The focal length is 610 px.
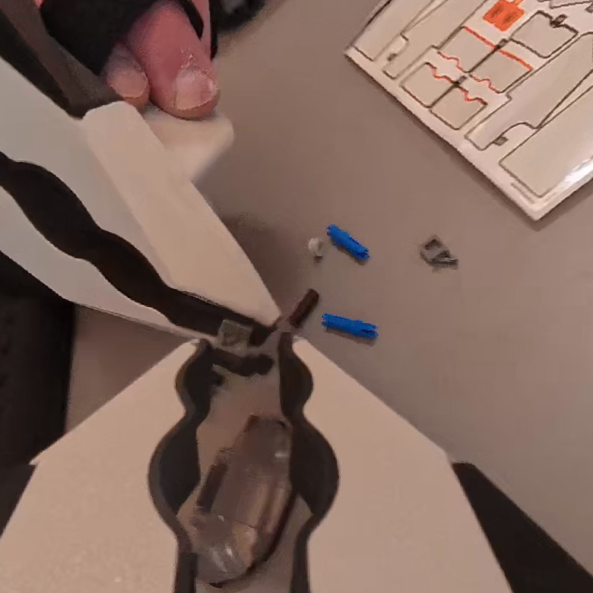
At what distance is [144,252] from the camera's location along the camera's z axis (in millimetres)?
153

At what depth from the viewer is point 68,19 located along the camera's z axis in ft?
0.520

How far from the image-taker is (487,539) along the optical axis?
0.260 feet

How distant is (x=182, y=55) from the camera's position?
17.7cm

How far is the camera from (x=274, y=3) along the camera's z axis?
0.399 metres

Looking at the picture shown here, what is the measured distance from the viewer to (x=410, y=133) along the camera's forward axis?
0.907ft

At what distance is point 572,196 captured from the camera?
0.218 m
